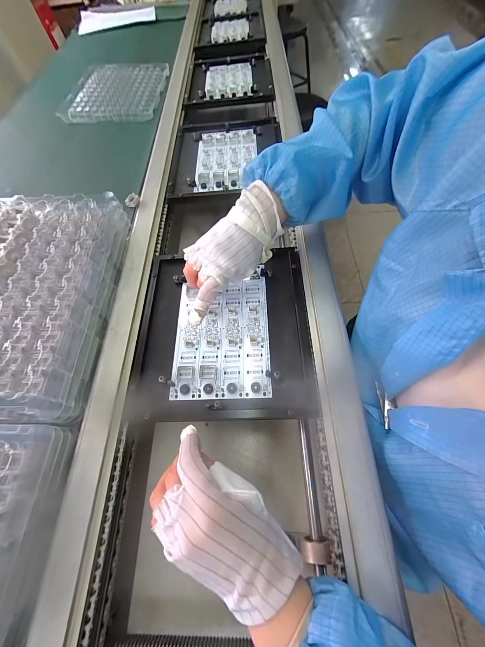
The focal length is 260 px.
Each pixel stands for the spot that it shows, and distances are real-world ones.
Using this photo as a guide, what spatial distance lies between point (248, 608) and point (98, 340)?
1.040 ft

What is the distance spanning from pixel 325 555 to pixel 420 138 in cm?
45.9

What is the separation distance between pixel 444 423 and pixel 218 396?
0.735 feet

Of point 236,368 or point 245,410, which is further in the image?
point 236,368

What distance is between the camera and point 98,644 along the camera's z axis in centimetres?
24.6

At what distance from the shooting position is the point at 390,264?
282 mm

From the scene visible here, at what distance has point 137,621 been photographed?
0.29 m

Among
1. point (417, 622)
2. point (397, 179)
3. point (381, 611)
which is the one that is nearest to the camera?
point (381, 611)

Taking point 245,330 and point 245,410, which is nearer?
point 245,410

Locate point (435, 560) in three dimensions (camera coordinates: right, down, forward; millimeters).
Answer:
(171, 210, 221)

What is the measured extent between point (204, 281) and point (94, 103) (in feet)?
2.27

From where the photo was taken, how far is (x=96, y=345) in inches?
13.56

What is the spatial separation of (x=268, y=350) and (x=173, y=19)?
4.701 ft

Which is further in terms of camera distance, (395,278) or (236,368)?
(236,368)

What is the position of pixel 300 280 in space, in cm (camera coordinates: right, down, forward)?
(9.2, -6.7, 40.4)

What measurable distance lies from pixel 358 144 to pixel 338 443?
347mm

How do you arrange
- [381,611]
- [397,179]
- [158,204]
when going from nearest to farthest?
1. [381,611]
2. [397,179]
3. [158,204]

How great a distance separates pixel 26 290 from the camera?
34.4cm

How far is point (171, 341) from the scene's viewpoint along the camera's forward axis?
36.8 cm

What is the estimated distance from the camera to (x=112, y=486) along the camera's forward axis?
0.28 meters

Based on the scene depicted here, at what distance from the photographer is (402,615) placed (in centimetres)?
20.5

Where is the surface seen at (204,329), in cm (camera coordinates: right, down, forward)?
(-5.4, 0.9, 36.4)

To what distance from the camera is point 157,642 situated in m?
0.27
